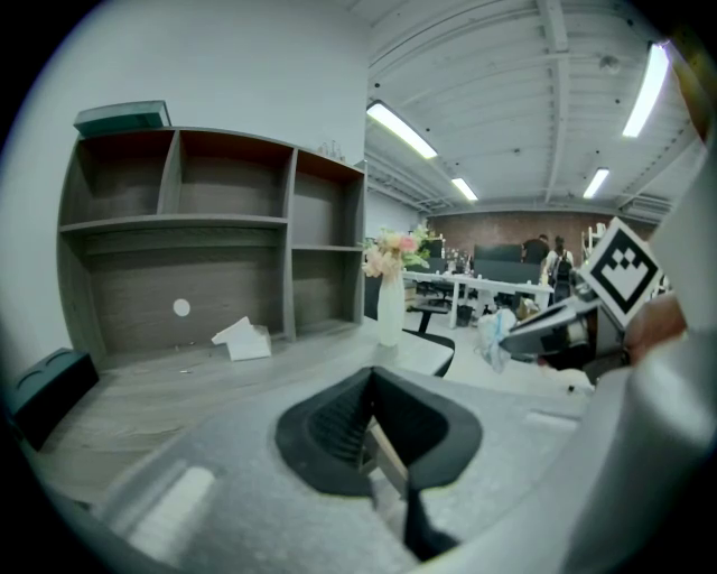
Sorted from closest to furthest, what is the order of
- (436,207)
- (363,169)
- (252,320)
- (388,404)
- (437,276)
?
(388,404) → (252,320) → (363,169) → (437,276) → (436,207)

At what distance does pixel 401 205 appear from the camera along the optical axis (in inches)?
173.15

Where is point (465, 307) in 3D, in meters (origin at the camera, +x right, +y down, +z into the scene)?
(1.475, 0.356, 2.258)

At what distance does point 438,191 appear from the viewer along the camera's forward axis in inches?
144.96

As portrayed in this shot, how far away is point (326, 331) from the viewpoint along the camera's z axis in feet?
1.777

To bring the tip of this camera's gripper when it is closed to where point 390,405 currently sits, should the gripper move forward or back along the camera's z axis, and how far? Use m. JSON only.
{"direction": "back", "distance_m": 0.025}

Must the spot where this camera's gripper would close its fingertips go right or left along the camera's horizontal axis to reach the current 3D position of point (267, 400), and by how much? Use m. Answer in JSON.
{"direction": "left", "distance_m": 0.178}

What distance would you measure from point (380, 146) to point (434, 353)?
3.003 meters

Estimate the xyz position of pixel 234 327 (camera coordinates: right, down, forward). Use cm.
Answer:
(-29.6, 10.1, 32.1)

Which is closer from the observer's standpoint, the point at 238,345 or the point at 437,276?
the point at 238,345

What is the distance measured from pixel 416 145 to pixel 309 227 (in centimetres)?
201.6

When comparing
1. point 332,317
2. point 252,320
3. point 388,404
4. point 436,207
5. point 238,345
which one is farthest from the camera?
point 436,207

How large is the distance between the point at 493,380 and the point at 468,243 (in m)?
4.038

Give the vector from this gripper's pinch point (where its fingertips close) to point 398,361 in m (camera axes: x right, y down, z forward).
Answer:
(0.072, 0.135, 0.272)

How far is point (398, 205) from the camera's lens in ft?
14.170

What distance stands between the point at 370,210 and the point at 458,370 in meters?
3.572

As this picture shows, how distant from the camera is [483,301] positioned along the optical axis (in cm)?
225.1

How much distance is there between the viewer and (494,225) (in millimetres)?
3664

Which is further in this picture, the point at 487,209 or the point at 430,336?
the point at 487,209

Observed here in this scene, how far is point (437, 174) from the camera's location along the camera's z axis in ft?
9.629

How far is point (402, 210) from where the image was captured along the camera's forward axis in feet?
14.556

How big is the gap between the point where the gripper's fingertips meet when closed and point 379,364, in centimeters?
29.0

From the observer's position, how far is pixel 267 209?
1.480 feet

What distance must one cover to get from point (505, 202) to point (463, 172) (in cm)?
182.3

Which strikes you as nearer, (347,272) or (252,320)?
(252,320)

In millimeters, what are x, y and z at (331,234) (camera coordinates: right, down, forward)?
(-128, -184, 614)

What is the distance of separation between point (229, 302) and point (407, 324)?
2.304m
